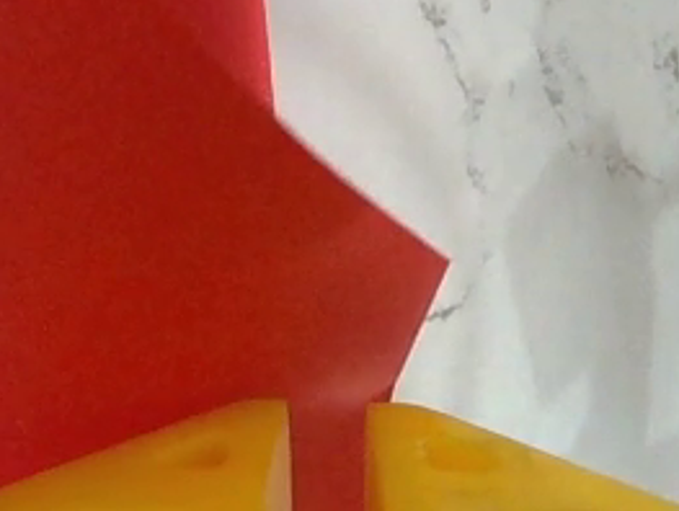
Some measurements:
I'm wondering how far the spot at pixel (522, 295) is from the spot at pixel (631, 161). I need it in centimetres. roughly 4.7 cm
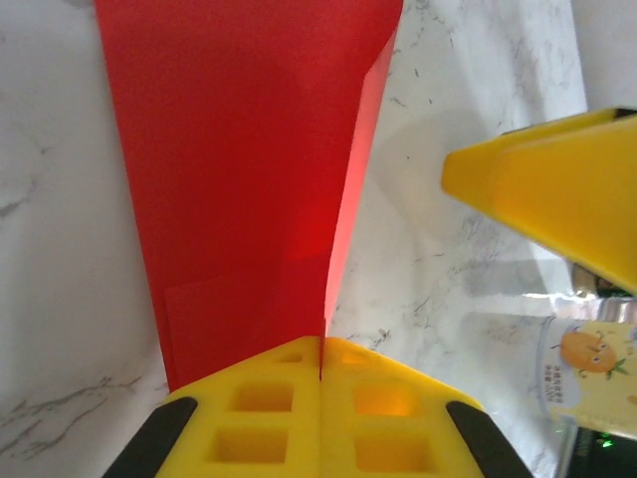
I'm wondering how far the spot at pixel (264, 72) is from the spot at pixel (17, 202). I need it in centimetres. roughly 7.0 cm
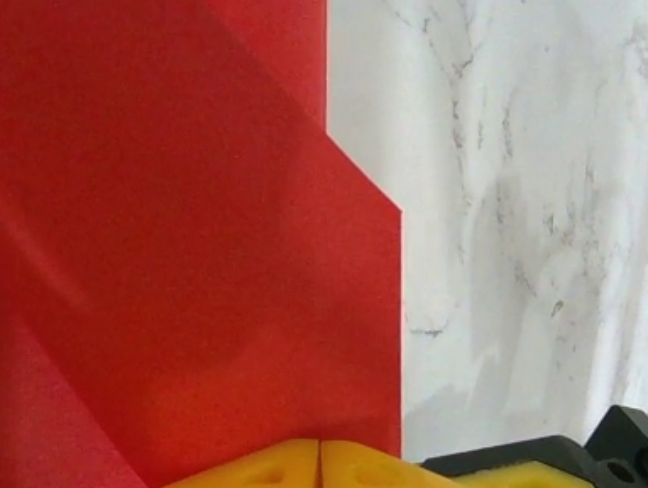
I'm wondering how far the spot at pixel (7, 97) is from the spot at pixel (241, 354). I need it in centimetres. roughly 3.9 cm
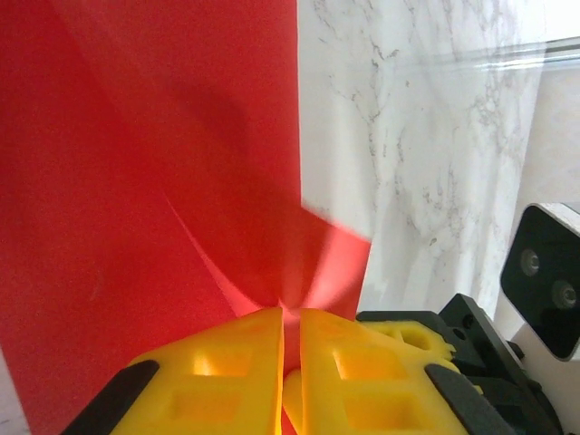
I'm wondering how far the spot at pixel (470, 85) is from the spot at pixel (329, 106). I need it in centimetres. roughly 20.9 cm
